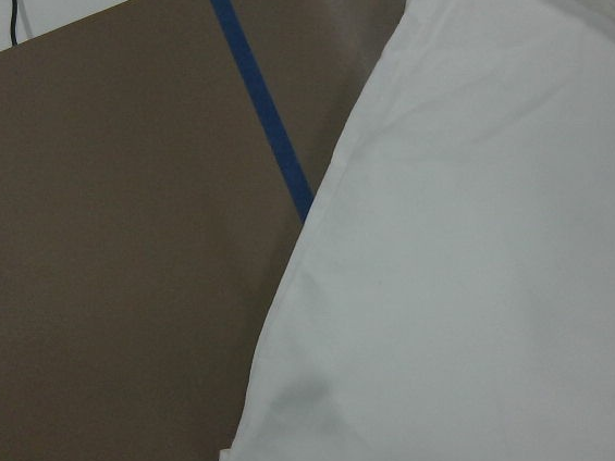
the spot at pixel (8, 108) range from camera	10.9in.
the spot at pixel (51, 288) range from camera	9.9in.
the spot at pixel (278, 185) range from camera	10.0in.
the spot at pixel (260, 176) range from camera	10.1in.
